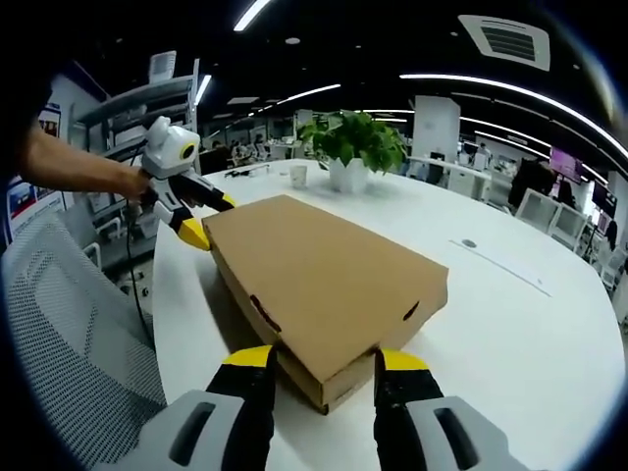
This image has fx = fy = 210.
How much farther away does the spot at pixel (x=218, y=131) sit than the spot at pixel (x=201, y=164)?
282.2 cm
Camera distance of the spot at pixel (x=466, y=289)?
27.2 cm
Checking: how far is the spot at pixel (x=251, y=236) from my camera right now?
20.7 cm
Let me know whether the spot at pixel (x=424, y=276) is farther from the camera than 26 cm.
No
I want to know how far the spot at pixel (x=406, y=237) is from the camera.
42.2 cm
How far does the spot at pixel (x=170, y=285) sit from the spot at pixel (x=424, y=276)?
36.2 cm
